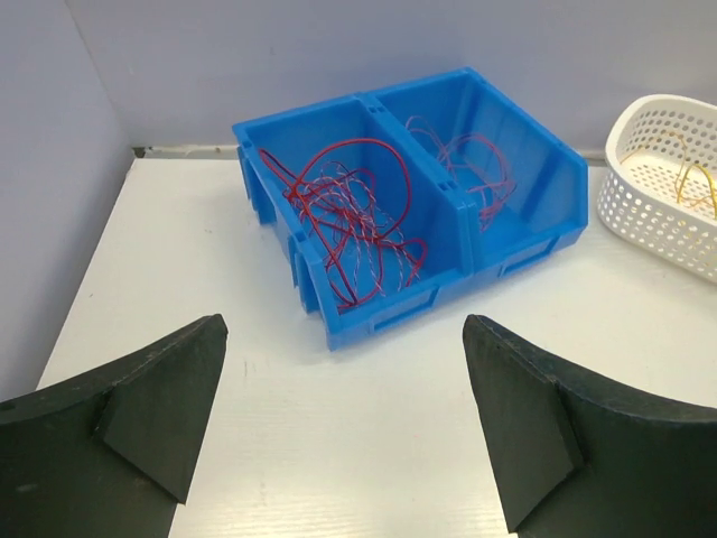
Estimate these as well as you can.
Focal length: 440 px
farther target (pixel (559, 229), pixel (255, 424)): Pixel (559, 229).
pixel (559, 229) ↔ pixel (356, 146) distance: 9.7 inches.
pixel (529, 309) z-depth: 18.1 inches.
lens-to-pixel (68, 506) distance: 2.8 inches.
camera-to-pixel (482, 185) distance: 22.4 inches.
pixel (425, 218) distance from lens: 17.7 inches.
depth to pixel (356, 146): 20.5 inches.
